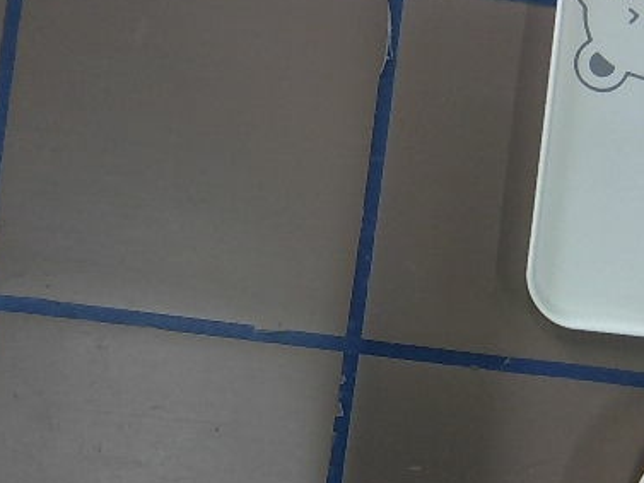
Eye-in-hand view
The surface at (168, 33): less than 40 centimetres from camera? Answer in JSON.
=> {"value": false}
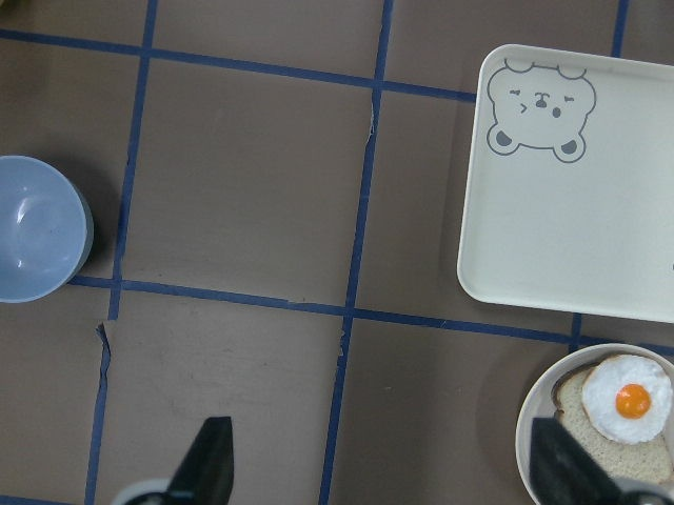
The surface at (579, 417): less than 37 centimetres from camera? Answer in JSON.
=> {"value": false}
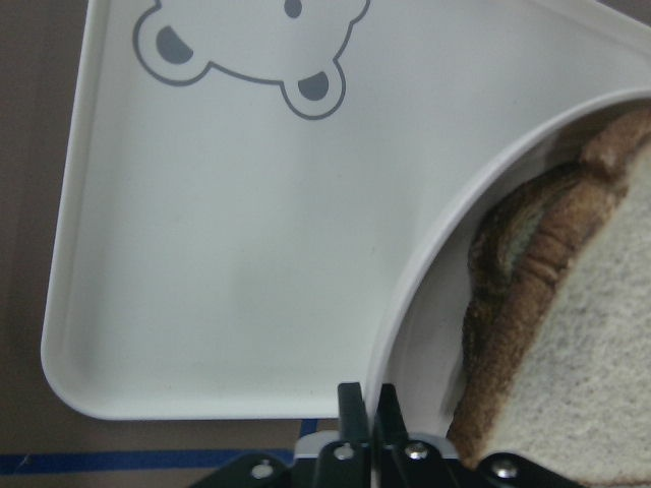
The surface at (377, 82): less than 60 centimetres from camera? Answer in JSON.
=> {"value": true}
